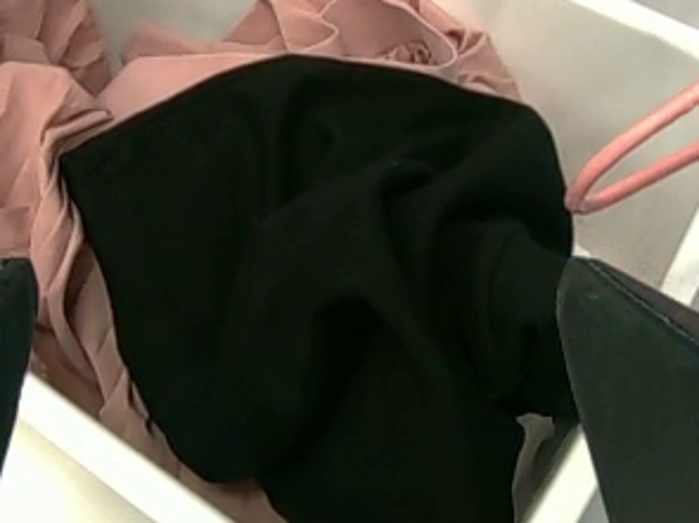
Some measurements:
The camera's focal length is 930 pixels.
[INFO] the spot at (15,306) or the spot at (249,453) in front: spot at (15,306)
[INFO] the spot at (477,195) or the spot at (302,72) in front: spot at (477,195)
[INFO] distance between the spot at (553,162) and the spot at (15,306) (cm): 26.9
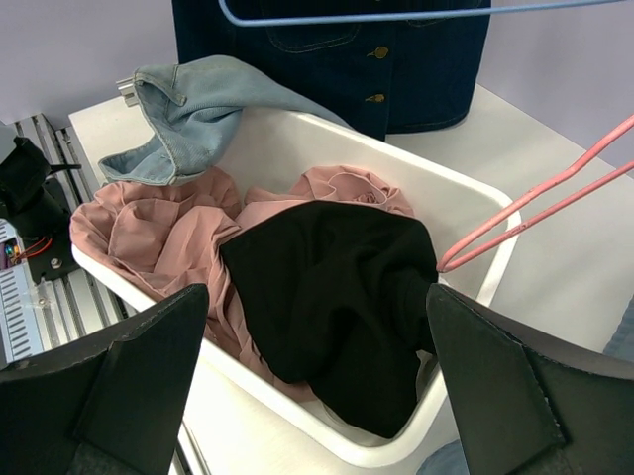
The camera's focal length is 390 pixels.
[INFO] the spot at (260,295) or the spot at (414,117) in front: spot at (260,295)
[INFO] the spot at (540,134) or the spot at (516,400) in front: spot at (516,400)
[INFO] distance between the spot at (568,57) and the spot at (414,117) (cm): 24.7
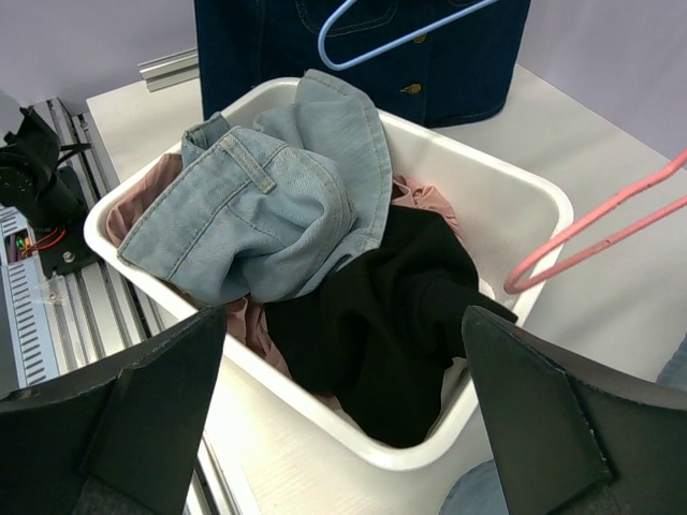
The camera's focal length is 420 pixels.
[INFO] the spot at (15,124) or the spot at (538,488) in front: spot at (538,488)
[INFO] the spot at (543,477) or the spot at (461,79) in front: spot at (543,477)
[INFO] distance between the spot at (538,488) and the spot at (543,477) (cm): 0.4
